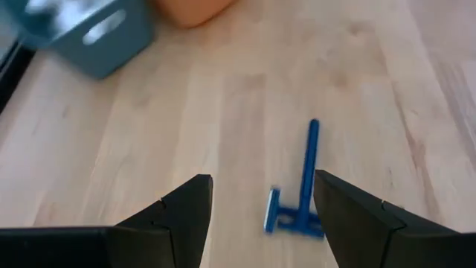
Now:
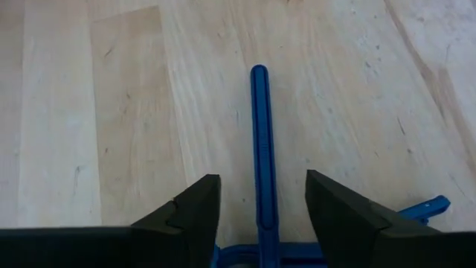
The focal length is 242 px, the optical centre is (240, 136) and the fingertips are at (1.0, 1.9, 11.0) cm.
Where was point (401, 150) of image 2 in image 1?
[387, 182]
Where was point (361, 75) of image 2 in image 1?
[373, 136]
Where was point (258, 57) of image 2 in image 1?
[315, 114]
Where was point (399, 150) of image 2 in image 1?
[385, 182]
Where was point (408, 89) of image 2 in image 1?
[399, 149]
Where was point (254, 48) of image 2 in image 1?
[314, 109]
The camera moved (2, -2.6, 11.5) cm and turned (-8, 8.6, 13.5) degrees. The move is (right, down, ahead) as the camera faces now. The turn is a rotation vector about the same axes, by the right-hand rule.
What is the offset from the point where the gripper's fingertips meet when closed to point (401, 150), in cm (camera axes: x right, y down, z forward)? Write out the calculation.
In image 1: (387, 182)
Lens distortion: small
Corrected for the turn = (387, 182) rotated by (8, -8.6, -13.5) degrees = (343, 117)
Shift in x = 343 - 401 = -58 px
Pixels from centre = 343 - 240 = 103 px
Depth = (focal length × move right - pixels from centre × move ahead) / shift = (242 × 2 - 103 × 11.5) / (-58) = (484 - 1184.5) / (-58) = -700.5 / (-58) = 12.1 cm
Right of the camera = (x - centre x) × depth / focal length = (401 - 240) × 12.1 / 242 = 8.0 cm
Down from the camera = (y - centre y) × depth / focal length = (150 - 136) × 12.1 / 242 = 0.7 cm
From the fingertips = (right, down, depth) - fingertips = (8.0, 0.7, 12.1) - (1.0, 1.9, 11.0) = (7.0, -1.2, 1.1) cm
Would the fingertips close on that exact spot? no
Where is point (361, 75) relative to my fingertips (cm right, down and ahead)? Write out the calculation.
In image 1: (373, 136)
Lens distortion: small
Corrected for the turn = (373, 136) rotated by (8, -8.6, -13.5) degrees = (324, 78)
Shift in x = 324 - 361 = -37 px
Pixels from centre = 324 - 240 = 84 px
Depth = (focal length × move right - pixels from centre × move ahead) / shift = (242 × 2 - 84 × 11.5) / (-37) = (484 - 966) / (-37) = -482 / (-37) = 13.0 cm
Right of the camera = (x - centre x) × depth / focal length = (361 - 240) × 13.0 / 242 = 6.5 cm
Down from the camera = (y - centre y) × depth / focal length = (75 - 136) × 13.0 / 242 = -3.3 cm
From the fingertips = (right, down, depth) - fingertips = (6.5, -3.3, 13.0) - (1.0, 1.9, 11.0) = (5.5, -5.2, 2.0) cm
Would the fingertips close on that exact spot? no
